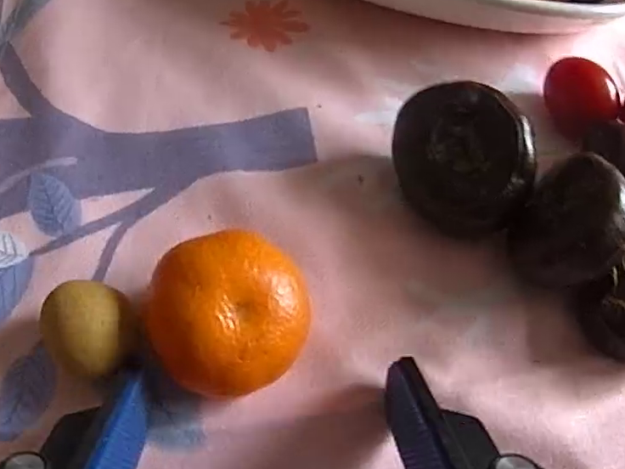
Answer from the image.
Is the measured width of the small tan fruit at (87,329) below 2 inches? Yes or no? yes
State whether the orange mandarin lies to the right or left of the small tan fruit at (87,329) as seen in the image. right
